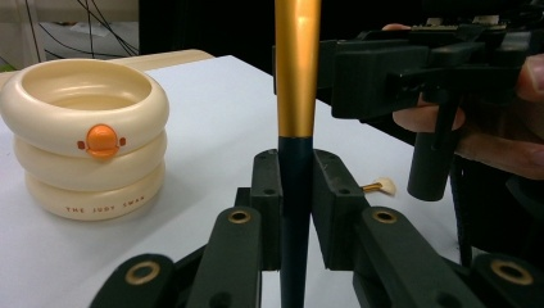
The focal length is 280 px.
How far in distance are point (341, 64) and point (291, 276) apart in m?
0.078

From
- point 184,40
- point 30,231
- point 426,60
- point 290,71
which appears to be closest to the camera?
point 290,71

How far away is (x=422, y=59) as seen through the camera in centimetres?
11.3

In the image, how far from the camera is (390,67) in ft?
0.339

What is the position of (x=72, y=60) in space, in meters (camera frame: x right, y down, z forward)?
(-0.155, -0.072, 0.214)

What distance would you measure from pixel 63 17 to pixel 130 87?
1600 mm

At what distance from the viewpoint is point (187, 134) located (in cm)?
34.7

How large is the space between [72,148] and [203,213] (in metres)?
0.121

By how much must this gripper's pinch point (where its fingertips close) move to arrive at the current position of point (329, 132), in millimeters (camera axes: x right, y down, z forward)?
(81, -42, 332)

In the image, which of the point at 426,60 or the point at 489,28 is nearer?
the point at 426,60

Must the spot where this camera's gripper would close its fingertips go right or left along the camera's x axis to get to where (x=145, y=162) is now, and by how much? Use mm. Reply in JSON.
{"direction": "left", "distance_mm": 106}

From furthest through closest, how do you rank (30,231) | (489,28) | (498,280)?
(30,231)
(489,28)
(498,280)

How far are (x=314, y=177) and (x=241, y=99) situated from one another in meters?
0.390

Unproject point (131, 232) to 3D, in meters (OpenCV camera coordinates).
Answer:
(-0.113, 0.063, 0.223)

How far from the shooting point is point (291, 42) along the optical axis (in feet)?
0.268

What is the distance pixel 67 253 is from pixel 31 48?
168.5cm

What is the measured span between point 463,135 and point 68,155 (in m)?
0.264

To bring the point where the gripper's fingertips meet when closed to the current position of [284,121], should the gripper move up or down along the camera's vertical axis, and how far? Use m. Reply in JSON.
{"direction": "up", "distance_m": 0.018}

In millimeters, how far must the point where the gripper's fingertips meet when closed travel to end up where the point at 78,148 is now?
141

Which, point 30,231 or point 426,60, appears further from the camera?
point 30,231

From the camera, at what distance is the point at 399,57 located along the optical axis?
0.104 meters

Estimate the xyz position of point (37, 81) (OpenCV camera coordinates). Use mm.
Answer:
(-168, -52, 198)

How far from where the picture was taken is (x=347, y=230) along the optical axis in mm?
69

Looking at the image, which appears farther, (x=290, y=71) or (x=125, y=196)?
(x=125, y=196)

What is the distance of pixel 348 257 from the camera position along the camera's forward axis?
0.071 metres

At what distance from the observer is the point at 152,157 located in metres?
0.217

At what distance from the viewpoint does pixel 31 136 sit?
16.8cm
